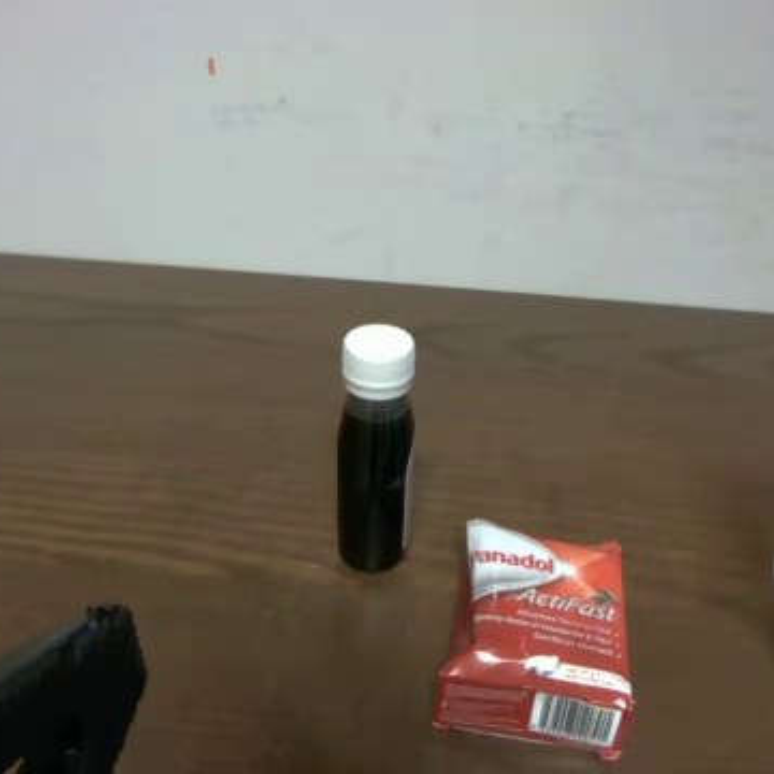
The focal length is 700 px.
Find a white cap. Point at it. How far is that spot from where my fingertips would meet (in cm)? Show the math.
Where the fingertips would meet: pixel (447, 636), depth ≈ 9.5 cm
White cap: pixel (379, 345), depth ≈ 28.1 cm
Ahead = object depth − fingertip depth = 28.1 − 9.5 = 18.6 cm
Right of the fingertips ≈ -2.9 cm
Down from the fingertips ≈ -5.1 cm
Straight-line distance = √(ahead² + right² + down²) = √(18.6² + (-2.9)² + (-5.1)²) = 19.5 cm
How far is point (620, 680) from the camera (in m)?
0.248
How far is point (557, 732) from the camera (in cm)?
25.5
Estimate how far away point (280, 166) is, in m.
0.549
